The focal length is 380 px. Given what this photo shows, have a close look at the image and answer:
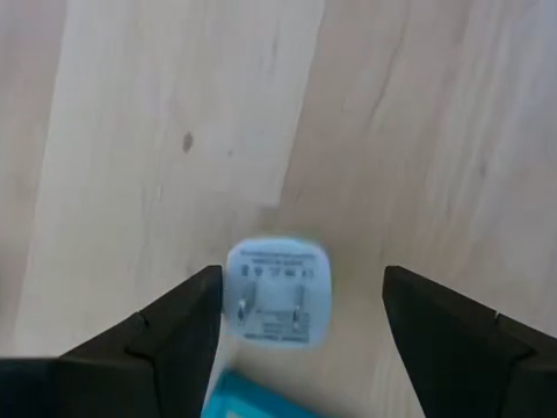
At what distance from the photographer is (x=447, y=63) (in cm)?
12.6

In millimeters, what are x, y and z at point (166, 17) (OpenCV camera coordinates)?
(-40, -69, 134)

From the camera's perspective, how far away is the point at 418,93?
0.417ft

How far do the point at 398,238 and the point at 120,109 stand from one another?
111 mm

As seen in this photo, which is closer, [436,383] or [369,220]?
[436,383]

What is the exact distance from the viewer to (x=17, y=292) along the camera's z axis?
5.82 inches

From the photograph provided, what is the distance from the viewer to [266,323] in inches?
4.03

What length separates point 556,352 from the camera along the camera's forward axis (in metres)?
0.062

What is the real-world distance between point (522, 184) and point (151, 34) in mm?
139

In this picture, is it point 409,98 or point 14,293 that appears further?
point 14,293

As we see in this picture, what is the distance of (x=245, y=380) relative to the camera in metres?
0.140

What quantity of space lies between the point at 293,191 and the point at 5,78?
120 mm

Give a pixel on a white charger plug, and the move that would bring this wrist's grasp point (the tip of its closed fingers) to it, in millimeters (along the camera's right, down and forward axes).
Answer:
(276, 294), offset (-7, 3, -8)

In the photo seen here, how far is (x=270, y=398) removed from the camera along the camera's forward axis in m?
0.136

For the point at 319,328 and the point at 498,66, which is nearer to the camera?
the point at 319,328

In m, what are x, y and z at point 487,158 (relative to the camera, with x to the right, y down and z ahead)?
(0.069, -0.017, 0.126)

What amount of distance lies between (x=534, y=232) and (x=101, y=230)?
0.506ft

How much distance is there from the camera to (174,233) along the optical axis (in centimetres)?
13.9
